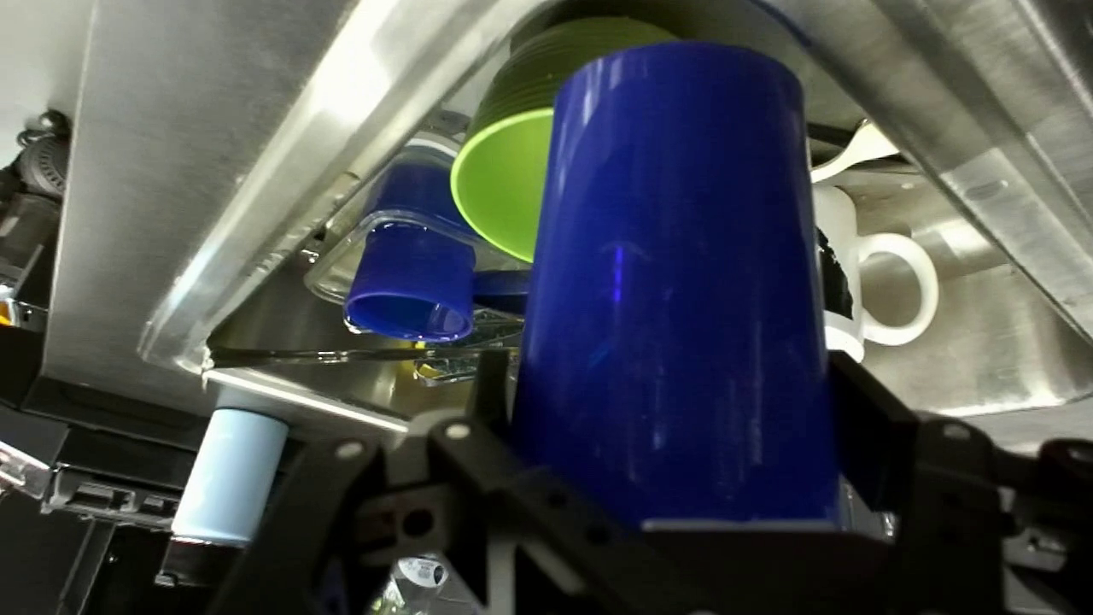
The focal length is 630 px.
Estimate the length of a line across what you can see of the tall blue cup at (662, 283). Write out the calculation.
Physical span: about 6.4 cm
Edge pixels: (531, 285), (817, 282)
Span in pixels = sqrt((817 - 531)^2 + (285 - 282)^2) = 286 px
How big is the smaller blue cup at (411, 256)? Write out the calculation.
Physical span: about 11.8 cm
Edge pixels: (408, 338), (415, 151)
Span in pixels = sqrt((415 - 408)^2 + (338 - 151)^2) = 187 px
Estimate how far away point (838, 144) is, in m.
0.346
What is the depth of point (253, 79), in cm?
19.2
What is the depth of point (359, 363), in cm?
52.1
